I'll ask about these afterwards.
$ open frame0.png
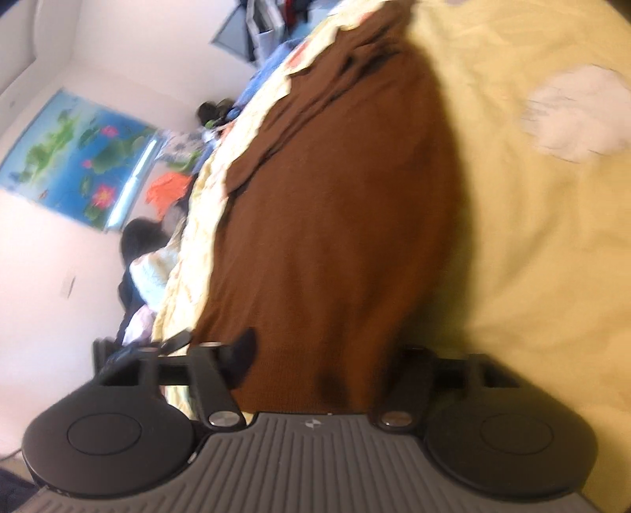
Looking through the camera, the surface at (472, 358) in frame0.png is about 8.2 cm away.
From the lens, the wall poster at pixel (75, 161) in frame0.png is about 188.9 cm away.
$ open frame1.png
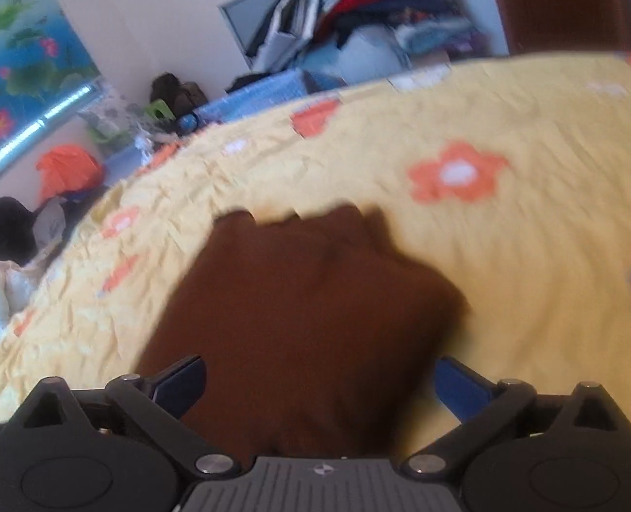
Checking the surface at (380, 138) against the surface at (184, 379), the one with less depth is the surface at (184, 379).
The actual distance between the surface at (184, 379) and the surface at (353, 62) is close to 188.5 cm.
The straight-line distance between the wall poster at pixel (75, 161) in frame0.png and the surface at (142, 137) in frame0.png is 74.3 cm.
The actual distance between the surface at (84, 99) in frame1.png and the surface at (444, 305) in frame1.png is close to 282.7 cm.
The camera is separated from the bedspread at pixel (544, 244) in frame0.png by 9.4 cm.
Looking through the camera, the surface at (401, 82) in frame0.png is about 21.1 cm away.
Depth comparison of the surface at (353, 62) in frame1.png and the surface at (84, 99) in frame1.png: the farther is the surface at (84, 99) in frame1.png.
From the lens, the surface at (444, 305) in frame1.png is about 19.5 cm away.
